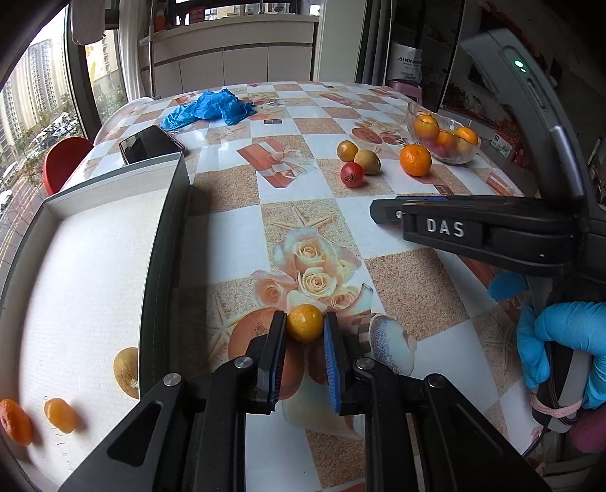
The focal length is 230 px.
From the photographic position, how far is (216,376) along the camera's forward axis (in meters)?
0.070

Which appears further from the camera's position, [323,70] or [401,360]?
[323,70]

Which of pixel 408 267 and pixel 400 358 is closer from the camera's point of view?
pixel 400 358

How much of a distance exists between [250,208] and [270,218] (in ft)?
0.065

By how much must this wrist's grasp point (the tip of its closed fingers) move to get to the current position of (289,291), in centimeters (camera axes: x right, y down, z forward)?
(-1.0, -1.5, 1.1)

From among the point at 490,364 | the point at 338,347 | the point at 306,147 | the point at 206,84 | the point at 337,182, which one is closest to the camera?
the point at 338,347

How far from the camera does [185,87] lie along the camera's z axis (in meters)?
1.067

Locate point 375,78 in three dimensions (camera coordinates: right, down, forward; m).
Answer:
(0.475, -1.224, 1.182)

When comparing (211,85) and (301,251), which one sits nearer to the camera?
(301,251)

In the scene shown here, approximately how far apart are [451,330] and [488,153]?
112.42 inches

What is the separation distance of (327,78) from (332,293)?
5.186ft

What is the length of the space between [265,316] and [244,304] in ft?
0.049

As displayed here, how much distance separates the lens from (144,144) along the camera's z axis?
9.63 inches

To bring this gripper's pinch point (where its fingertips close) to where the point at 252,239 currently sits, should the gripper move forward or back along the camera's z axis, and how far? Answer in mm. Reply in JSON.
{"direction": "forward", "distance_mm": 31}

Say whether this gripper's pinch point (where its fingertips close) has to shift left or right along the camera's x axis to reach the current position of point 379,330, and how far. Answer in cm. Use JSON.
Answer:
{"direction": "right", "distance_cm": 4.4}

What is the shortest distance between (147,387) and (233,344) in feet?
0.181

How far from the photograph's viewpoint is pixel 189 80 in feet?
3.412

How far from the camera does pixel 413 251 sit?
0.166 m

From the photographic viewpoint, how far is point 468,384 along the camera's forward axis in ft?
0.351

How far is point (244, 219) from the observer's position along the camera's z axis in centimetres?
17.4

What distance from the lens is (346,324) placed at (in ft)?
0.431

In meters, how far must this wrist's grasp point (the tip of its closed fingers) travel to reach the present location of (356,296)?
0.036

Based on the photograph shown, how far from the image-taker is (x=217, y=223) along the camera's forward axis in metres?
0.171

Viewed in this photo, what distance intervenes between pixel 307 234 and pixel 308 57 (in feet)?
5.271

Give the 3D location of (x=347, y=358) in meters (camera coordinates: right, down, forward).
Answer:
(0.016, 0.038, 0.083)

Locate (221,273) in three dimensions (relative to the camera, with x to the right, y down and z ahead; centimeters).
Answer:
(-5.5, 0.9, 14.5)

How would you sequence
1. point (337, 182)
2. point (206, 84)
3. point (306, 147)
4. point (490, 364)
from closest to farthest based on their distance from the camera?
1. point (490, 364)
2. point (337, 182)
3. point (306, 147)
4. point (206, 84)
